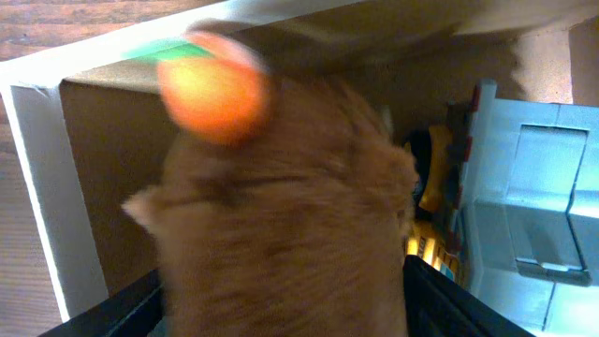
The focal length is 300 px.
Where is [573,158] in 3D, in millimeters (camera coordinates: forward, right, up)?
(86, 79, 2)

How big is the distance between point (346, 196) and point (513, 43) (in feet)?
0.42

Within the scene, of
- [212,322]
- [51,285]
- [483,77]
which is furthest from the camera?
[51,285]

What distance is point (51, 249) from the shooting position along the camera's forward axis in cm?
7.4

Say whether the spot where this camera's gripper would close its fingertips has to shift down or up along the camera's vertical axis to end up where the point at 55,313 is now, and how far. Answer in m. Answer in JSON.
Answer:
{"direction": "down", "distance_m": 0.067}

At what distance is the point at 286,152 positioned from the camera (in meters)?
0.08

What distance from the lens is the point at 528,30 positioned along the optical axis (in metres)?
0.14

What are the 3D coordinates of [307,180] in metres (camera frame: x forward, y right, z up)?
(0.076, 0.003, -0.003)

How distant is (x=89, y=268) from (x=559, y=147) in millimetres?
136

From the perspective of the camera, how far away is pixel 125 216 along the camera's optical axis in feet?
0.31

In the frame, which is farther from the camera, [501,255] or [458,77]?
[458,77]

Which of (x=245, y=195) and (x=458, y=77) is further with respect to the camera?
(x=458, y=77)

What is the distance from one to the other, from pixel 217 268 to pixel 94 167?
49 millimetres

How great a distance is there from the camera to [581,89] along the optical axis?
0.466 feet

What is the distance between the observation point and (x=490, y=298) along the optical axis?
8.1cm

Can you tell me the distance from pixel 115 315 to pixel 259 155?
0.04m

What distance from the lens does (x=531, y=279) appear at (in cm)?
7.9

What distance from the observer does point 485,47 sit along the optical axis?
144 mm

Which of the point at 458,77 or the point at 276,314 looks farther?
the point at 458,77

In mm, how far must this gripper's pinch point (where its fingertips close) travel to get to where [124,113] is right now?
75

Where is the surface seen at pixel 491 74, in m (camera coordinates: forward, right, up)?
(0.145, 0.094, 0.045)

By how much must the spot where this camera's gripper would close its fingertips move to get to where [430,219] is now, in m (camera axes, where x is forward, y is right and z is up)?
(0.014, 0.049, 0.016)

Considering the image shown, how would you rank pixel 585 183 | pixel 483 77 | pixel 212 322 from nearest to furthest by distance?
pixel 212 322
pixel 585 183
pixel 483 77

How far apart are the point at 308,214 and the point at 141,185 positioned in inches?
2.37

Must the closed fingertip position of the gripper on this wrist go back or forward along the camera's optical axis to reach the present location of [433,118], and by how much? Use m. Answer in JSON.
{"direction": "forward", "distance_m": 0.055}

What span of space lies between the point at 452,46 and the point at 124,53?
133mm

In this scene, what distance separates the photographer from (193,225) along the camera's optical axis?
0.07 meters
